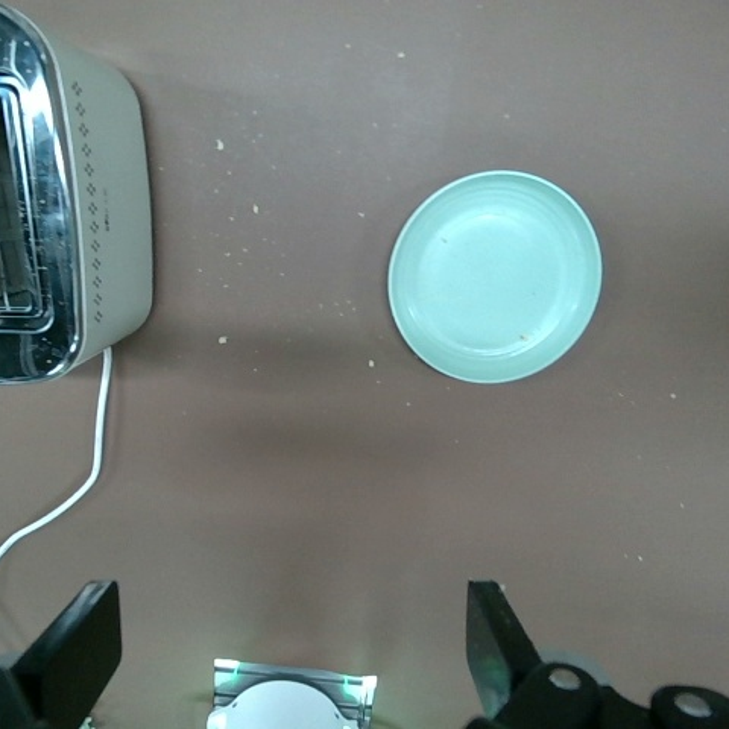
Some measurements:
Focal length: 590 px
Does the blue plate at <495, 269> fit in 10 cm of space side to side? (yes/no) Answer: No
From the camera, how far is the blue plate at <495, 269>? Answer: Somewhere near 56.1 cm.
How far is the toaster at <35, 125> away from the blue plate at <495, 269>? Answer: approx 39.8 cm
